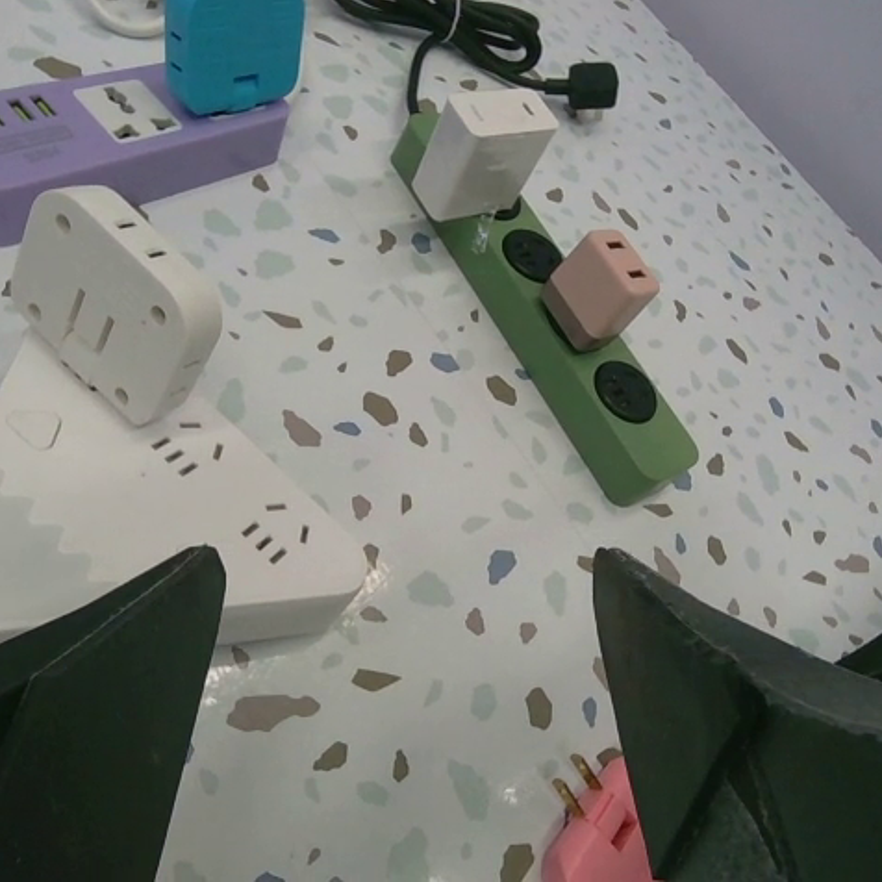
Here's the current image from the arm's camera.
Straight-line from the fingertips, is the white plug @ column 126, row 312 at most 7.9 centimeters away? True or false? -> False.
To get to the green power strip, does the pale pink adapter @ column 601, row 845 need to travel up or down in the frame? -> Up.
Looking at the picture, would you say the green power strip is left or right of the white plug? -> Right.
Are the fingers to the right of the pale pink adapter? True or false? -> False.
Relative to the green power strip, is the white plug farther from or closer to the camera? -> Closer.
